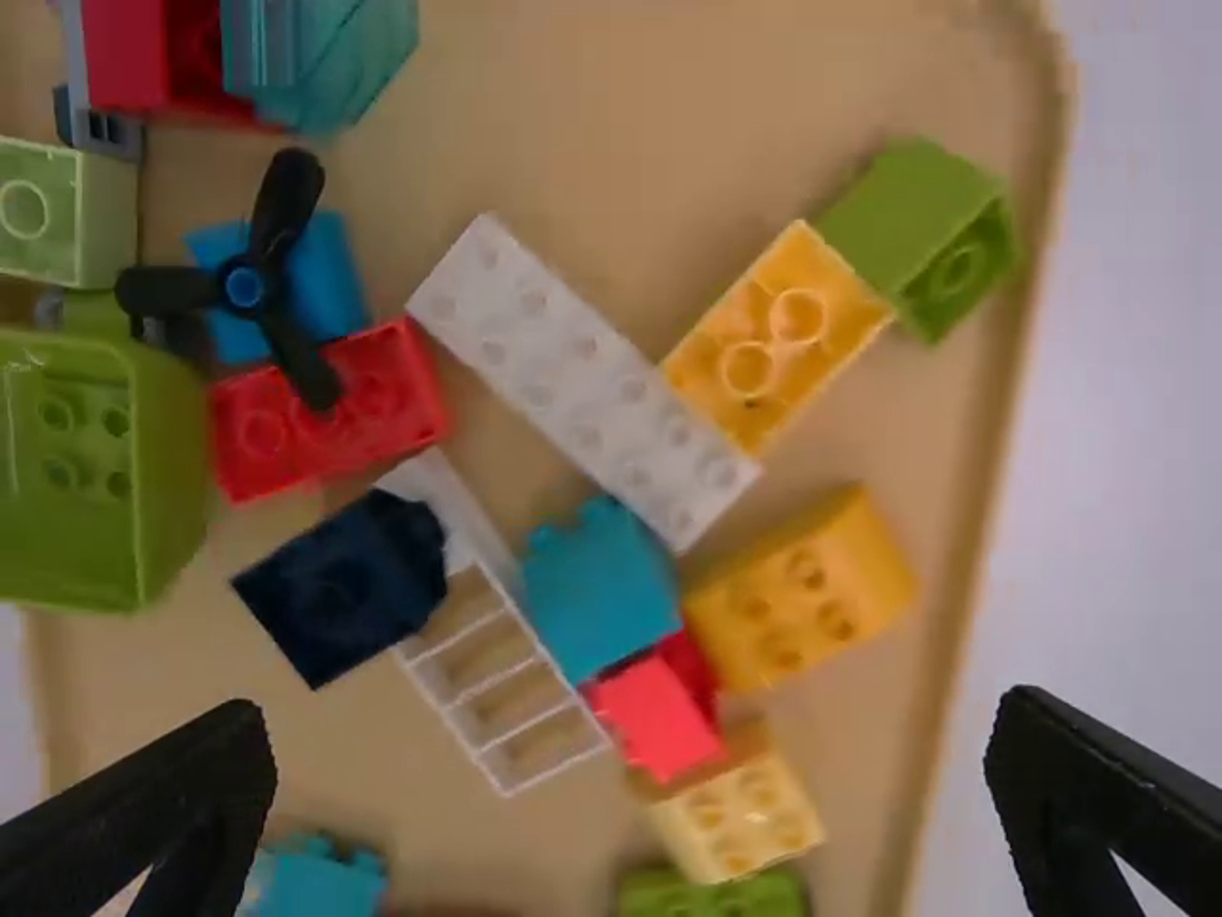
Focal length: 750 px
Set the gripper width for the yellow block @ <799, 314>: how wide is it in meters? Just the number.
0.032
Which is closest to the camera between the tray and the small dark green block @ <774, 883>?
tray
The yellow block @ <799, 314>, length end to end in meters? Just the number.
0.049
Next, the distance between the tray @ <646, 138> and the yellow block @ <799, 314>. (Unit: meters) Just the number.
0.061
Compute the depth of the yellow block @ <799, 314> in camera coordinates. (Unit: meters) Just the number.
0.178
